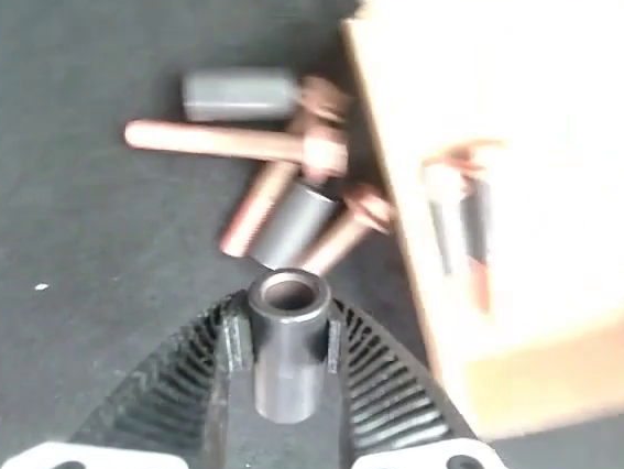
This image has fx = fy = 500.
### Is the grey sleeve at pixel [238, 93] or is the box at pixel [566, 337] the farther one from the camera? Answer in a sentence.
Comparing the box at pixel [566, 337] and the grey sleeve at pixel [238, 93], the more distant object is the box.

### Is point [481, 396] or is the single dark sleeve at pixel [287, 372] the farther one from the camera? Answer in a sentence.
Comparing the single dark sleeve at pixel [287, 372] and point [481, 396], the more distant object is point [481, 396].

### Is the long bolt at pixel [208, 138] or is point [156, 465] the farther one from the camera? Answer in a sentence.
Comparing point [156, 465] and the long bolt at pixel [208, 138], the more distant object is the long bolt at pixel [208, 138].

### Is point [243, 98] or is point [578, 209] the farther one from the camera? Answer in a sentence.
Comparing point [578, 209] and point [243, 98], the more distant object is point [578, 209].

### What's the camera depth reading for point [324, 270]? Answer in a sentence.
The estimated depth of point [324, 270] from the camera is 21.4 cm.

### What's the range from the camera to point [248, 173]? Answer in a sentence.
The distance from the camera to point [248, 173] comes out to 19.9 cm.

### need distance point [248, 173] to the grey sleeve at pixel [238, 93]
Answer in a sentence.
The distance of point [248, 173] from the grey sleeve at pixel [238, 93] is about 3.5 cm.

### distance camera point [433, 168]
Answer in a sentence.
Point [433, 168] has a depth from the camera of 19.3 cm.

